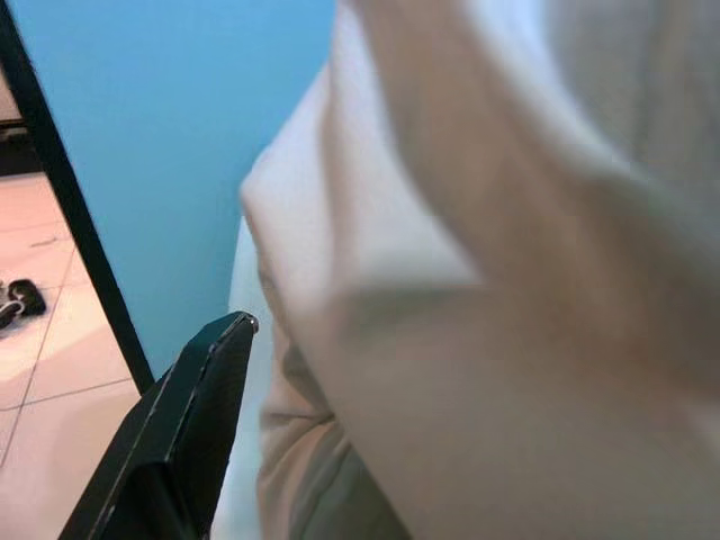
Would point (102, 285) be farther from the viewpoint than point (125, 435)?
yes
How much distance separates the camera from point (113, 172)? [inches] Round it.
19 inches
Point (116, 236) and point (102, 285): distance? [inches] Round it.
3 inches
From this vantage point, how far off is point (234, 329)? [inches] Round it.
4 inches
